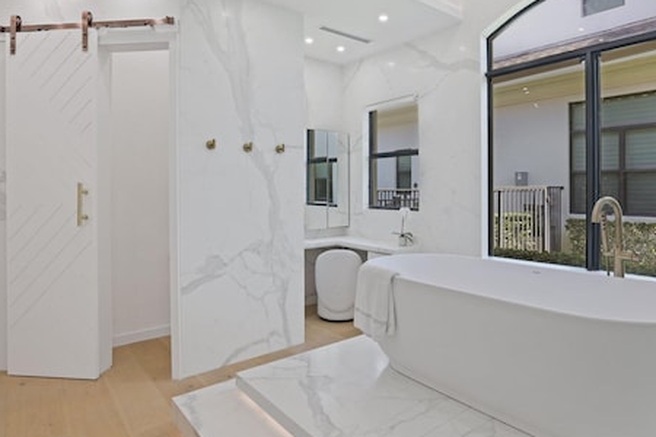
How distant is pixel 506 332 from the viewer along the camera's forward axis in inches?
69.4

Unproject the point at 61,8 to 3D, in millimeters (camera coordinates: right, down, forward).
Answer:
(-1796, -1443, 2934)

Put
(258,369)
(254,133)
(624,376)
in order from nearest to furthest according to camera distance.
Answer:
(624,376) < (258,369) < (254,133)

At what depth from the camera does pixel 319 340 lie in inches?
138

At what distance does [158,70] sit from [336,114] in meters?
1.84

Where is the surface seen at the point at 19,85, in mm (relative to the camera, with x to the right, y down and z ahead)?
(-2048, -906, 2954)

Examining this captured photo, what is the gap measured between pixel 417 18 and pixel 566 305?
2484 mm

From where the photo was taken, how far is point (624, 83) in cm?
260

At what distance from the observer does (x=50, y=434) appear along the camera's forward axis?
2.37 m

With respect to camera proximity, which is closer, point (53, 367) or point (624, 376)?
point (624, 376)

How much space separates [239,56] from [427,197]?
1991mm

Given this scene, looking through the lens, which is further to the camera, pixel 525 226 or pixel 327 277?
pixel 327 277

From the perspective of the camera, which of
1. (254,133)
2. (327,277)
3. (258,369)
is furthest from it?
(327,277)

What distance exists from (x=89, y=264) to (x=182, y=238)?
65cm

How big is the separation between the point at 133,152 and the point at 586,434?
12.0ft

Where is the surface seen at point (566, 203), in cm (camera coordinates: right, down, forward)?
(180, -12, 299)

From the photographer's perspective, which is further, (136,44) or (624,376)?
(136,44)

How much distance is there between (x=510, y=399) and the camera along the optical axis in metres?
1.80

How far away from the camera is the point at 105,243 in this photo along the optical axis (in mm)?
3135

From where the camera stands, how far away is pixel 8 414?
2593 millimetres

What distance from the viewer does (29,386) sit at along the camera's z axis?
116 inches

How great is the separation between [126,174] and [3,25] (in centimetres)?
128

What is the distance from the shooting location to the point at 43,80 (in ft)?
9.64
